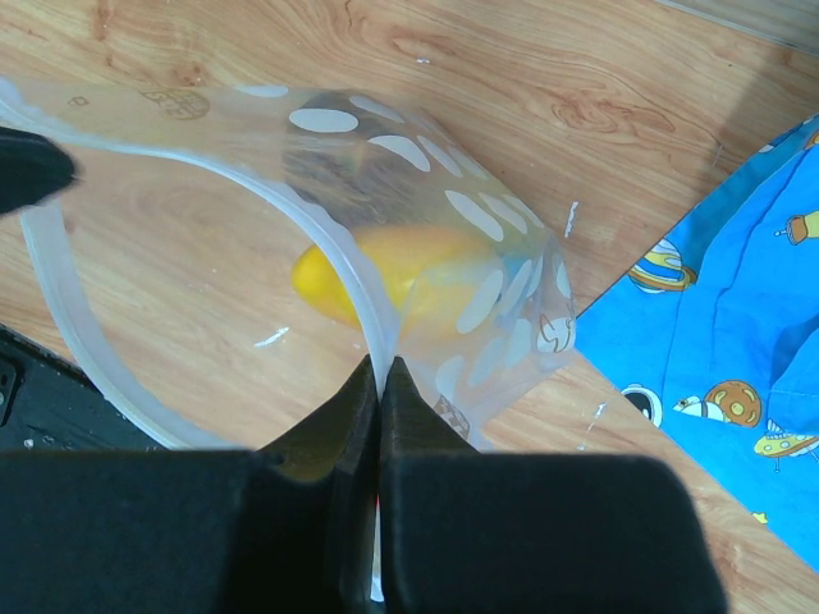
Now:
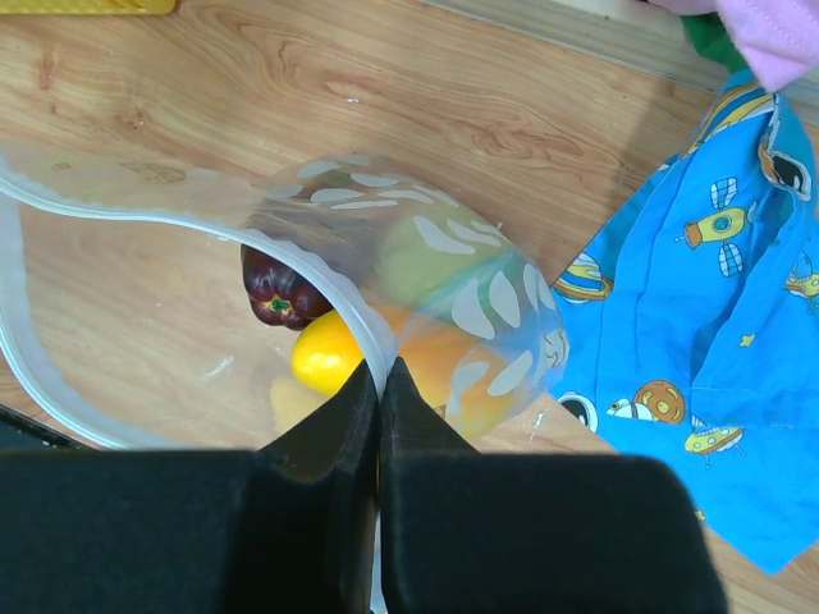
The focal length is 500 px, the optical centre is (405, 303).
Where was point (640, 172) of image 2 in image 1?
[738, 152]
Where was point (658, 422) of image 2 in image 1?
[730, 423]
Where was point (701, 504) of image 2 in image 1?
[766, 507]
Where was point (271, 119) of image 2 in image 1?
[335, 79]
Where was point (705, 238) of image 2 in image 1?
[811, 234]
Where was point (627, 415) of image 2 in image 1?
[696, 413]
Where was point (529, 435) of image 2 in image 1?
[587, 425]
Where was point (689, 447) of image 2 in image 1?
[758, 449]
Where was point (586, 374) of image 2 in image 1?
[655, 367]
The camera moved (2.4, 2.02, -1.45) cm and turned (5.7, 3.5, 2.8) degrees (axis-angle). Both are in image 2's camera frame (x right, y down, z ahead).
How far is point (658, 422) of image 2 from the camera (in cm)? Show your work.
Match in image 1: (730, 423)
Lens distortion: small
With the camera's turn undone = (730, 423) rotated by (-5.7, -3.5, -2.8) degrees = (703, 456)
Shift in x = 703 - 658 = 45 px
Pixels from centre = 703 - 405 = 298 px
Depth = (focal length * move right - pixels from centre * move ahead) / shift = (500 * 2.4 - 298 * (-1.45)) / 45 = (1200 - (-432.1)) / 45 = 1632.1 / 45 = 36.3 cm
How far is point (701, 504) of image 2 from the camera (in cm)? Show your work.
Match in image 1: (766, 507)
Lens distortion: small
With the camera's turn undone = (766, 507) rotated by (-5.7, -3.5, -2.8) degrees = (747, 540)
Shift in x = 747 - 701 = 46 px
Pixels from centre = 747 - 405 = 342 px
Depth = (focal length * move right - pixels from centre * move ahead) / shift = (500 * 2.4 - 342 * (-1.45)) / 46 = (1200 - (-495.9)) / 46 = 1695.9 / 46 = 36.9 cm
